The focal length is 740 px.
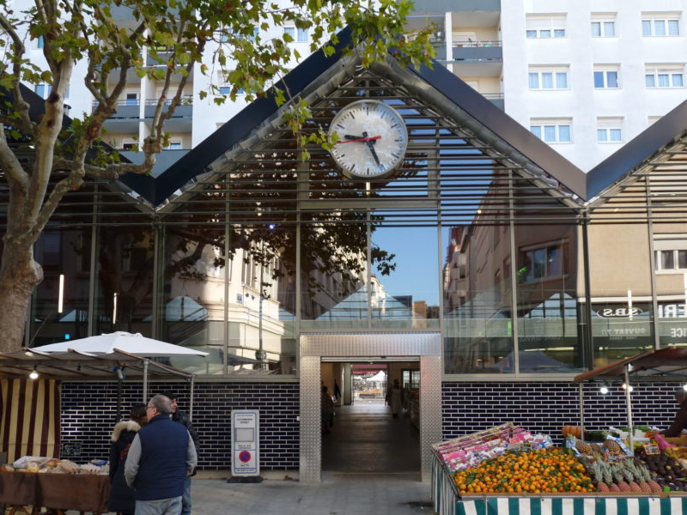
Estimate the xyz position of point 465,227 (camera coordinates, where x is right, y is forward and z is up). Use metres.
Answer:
(2.00, 12.04, 0.50)

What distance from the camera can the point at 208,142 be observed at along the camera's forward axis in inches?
456

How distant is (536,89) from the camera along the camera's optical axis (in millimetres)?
33258

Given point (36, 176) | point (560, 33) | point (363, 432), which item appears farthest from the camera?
point (560, 33)

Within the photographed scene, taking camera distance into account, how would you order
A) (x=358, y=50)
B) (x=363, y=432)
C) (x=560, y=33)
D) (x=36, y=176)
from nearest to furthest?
(x=36, y=176) < (x=358, y=50) < (x=363, y=432) < (x=560, y=33)

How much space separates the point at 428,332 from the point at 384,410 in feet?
65.2

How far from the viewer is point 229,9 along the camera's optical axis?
8869 mm

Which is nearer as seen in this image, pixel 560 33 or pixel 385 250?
pixel 385 250

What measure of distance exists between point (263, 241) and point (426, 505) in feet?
16.3

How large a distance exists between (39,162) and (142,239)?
12.8 ft

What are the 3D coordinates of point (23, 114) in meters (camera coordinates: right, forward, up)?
(-3.92, 9.10, 1.75)

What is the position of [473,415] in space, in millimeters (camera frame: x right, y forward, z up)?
(2052, 11591, -2485)

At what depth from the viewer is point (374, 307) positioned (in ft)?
39.2

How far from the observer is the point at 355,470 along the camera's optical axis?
12.6 m

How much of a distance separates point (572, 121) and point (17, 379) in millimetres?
27908

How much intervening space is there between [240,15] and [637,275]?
24.3 ft

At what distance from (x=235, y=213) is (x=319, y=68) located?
2813 mm

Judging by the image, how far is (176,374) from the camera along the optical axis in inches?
403

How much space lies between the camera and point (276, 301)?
477 inches

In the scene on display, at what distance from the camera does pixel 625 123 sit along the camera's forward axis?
108 ft

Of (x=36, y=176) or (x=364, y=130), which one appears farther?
(x=364, y=130)

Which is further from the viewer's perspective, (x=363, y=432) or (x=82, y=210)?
(x=363, y=432)

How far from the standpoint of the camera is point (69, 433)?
1204 centimetres
